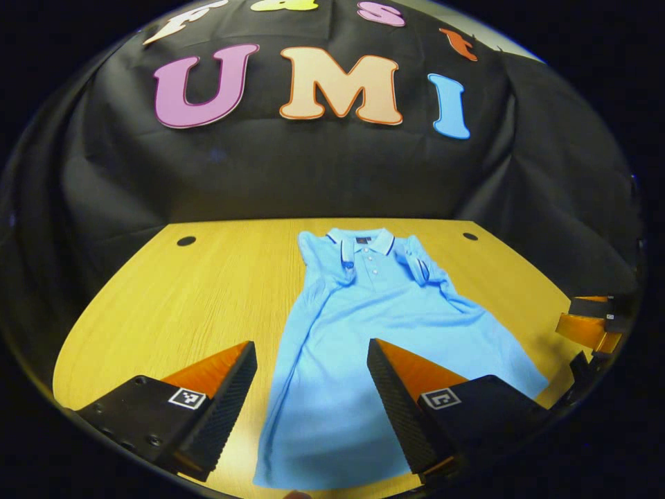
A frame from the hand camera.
distance from camera to the spot at pixel (366, 328)?
approximately 283mm
What's the distance to the spot at pixel (469, 166) from the camera position?
approximately 605mm
Estimate how far from the lens the spot at pixel (419, 227) is.
approximately 621mm
please estimate depth for the spot at pixel (155, 220)
approximately 513mm
How far apart, point to point, are the spot at pixel (419, 227) and the spot at pixel (156, 179)?
approximately 785mm
Roughly how far is the spot at pixel (386, 251) from the spot at pixel (155, 220) in the actual scene?
approximately 665mm
